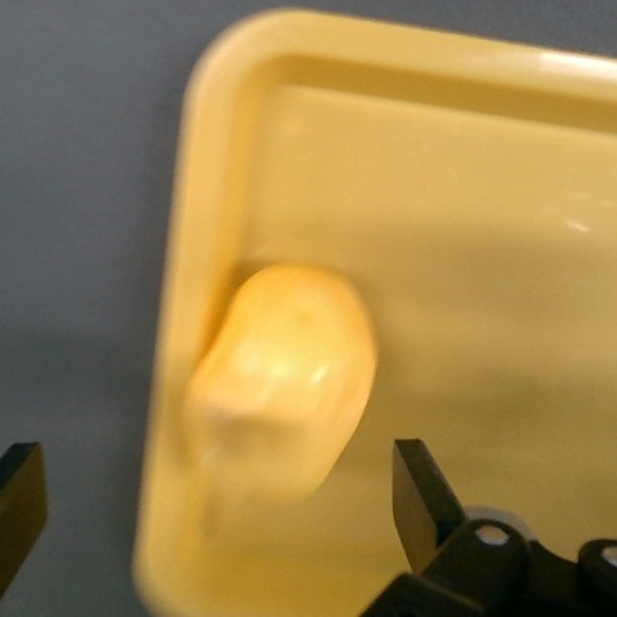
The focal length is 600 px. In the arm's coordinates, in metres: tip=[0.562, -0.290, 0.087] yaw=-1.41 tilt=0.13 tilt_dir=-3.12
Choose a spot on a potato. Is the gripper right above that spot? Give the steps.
Potato: at (283, 378)
Where the gripper would land: (233, 385)
Error right in the image ≈ 0.019 m
Error up in the image ≈ 0.002 m
Image right, in the arm's axes = (cos(yaw), sin(yaw)) = (cos(-1.41), sin(-1.41)) = (0.160, -0.987)
Image up, in the arm's axes = (-sin(yaw), cos(yaw)) = (0.987, 0.160)
Move = error right × image right + error up × image up = 0.019 × (0.160, -0.987) + 0.002 × (0.987, 0.160) = (0.005, -0.018) m
Target = tip + move = (0.562, -0.290) + (0.005, -0.018) = (0.567, -0.308) m
Distance to move = √(0.005² + (-0.018)²) = 0.019 m
Lined up (within 0.02 m)? 0.019 < 0.02, so yes
